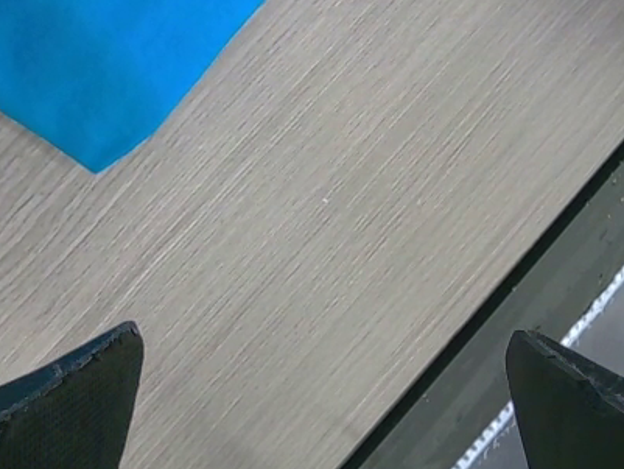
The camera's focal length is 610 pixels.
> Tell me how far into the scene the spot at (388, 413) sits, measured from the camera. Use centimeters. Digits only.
45.6
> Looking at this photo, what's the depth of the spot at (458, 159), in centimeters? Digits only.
37.8
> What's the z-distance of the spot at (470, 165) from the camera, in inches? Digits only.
15.2
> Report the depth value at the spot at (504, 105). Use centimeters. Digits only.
38.1
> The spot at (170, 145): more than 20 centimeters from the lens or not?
yes
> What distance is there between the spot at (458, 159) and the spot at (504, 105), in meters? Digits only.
0.046
